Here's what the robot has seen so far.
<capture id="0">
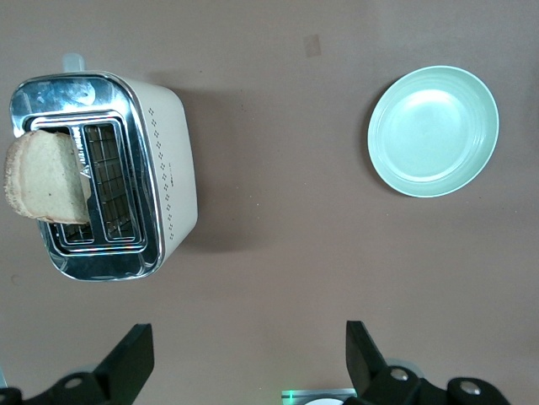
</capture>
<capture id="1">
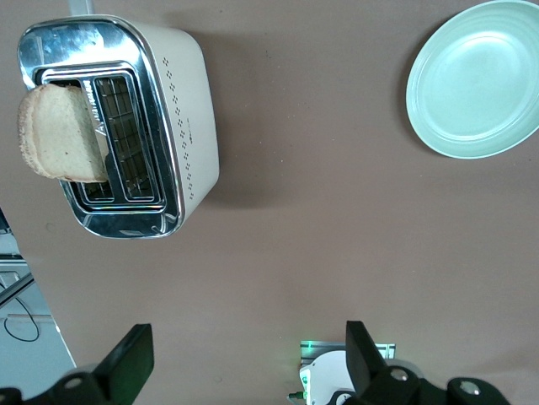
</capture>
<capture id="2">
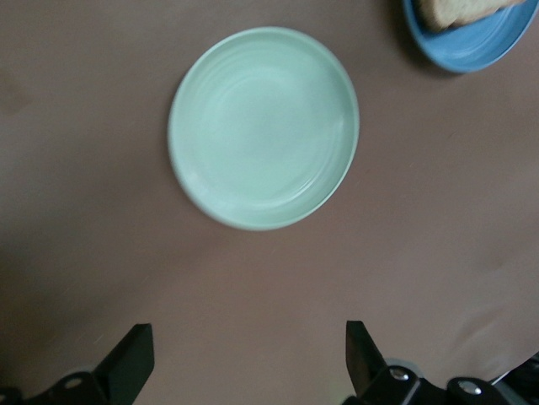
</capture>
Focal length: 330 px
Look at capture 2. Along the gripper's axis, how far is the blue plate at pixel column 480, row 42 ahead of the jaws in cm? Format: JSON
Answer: {"value_cm": 25.3}
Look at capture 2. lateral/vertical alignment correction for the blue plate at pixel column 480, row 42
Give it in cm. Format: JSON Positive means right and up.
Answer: {"right_cm": 26.4, "up_cm": 24.0}
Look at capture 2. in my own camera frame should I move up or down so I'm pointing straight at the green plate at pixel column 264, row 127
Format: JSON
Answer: {"value": "up"}
